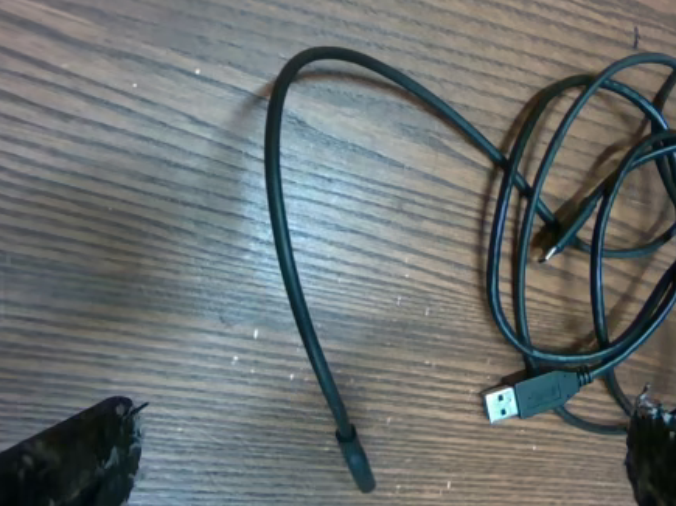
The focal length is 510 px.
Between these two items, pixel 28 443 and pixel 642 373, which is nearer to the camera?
pixel 28 443

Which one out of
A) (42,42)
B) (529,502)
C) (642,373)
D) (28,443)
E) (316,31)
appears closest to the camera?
(28,443)

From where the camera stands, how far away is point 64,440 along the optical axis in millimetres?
79

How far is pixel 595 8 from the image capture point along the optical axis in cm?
22.1

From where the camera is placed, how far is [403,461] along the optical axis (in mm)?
189

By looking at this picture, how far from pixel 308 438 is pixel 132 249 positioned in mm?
86

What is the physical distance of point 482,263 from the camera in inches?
7.90

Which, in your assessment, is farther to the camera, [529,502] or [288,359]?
[529,502]

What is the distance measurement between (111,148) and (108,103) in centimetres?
1.4

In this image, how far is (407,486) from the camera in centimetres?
19.0

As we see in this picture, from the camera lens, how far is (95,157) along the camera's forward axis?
161 millimetres

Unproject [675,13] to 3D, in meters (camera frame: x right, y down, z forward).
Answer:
(0.170, -0.121, 0.236)

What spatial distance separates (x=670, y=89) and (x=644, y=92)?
1.6cm

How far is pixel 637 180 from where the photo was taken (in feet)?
0.746

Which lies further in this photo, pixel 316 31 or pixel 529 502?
pixel 529 502

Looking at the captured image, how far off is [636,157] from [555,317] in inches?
3.09

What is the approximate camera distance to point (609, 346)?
0.664 ft

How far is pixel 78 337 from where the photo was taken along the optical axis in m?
0.159

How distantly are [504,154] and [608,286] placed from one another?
0.265ft

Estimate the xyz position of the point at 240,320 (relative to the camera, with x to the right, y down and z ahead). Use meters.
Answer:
(-0.032, 0.022, 0.172)

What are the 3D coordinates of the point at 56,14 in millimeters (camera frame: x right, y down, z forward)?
(-83, -71, 158)

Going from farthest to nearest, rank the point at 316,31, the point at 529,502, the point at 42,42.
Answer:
the point at 529,502
the point at 316,31
the point at 42,42

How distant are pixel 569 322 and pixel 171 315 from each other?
162 millimetres
